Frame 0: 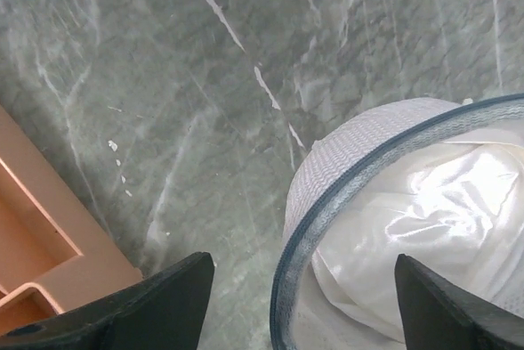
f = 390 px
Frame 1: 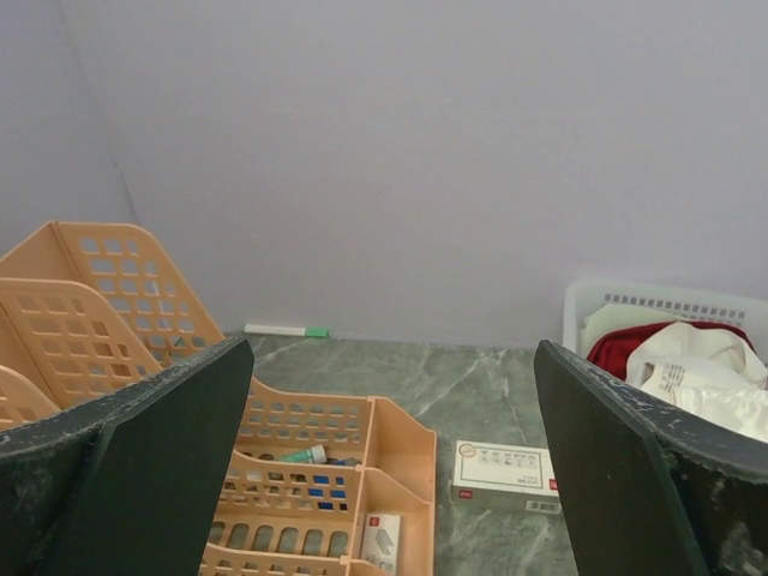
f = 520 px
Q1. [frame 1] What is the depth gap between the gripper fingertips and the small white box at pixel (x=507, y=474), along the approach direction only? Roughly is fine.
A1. Approximately 4 inches

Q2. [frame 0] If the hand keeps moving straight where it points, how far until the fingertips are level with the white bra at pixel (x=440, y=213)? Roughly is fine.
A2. Approximately 3 inches

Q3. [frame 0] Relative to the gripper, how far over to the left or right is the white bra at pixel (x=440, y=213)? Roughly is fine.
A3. 3 inches right

